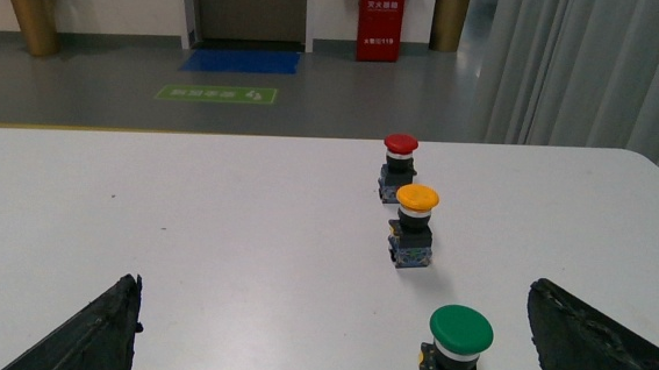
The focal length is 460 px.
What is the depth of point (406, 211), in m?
0.409
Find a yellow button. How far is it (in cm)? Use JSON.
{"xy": [417, 198], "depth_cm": 40.7}
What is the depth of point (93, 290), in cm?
41.3
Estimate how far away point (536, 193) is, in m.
0.559
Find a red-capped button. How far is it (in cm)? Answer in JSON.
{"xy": [399, 143], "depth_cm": 50.9}
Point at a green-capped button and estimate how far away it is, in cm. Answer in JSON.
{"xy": [461, 329], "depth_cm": 27.3}
